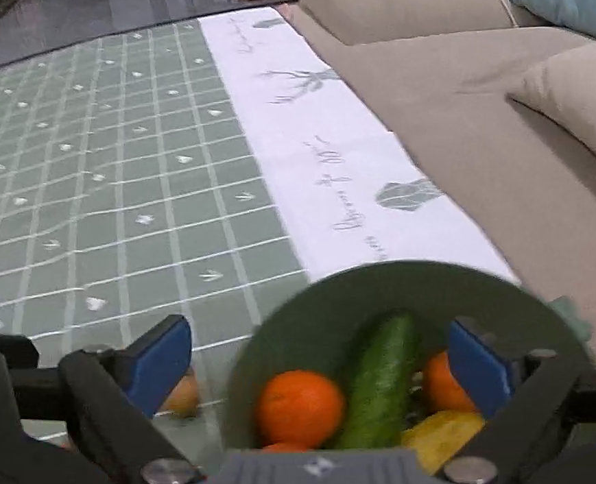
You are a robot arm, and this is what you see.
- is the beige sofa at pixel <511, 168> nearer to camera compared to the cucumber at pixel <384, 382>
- No.
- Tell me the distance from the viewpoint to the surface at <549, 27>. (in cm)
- Approximately 80.8 centimetres.
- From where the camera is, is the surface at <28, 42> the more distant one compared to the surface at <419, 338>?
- Yes.
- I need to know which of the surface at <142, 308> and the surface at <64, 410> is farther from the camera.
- The surface at <142, 308>.
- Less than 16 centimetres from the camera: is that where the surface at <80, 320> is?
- No.
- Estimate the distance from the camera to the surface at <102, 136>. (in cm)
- Approximately 61.0 centimetres.
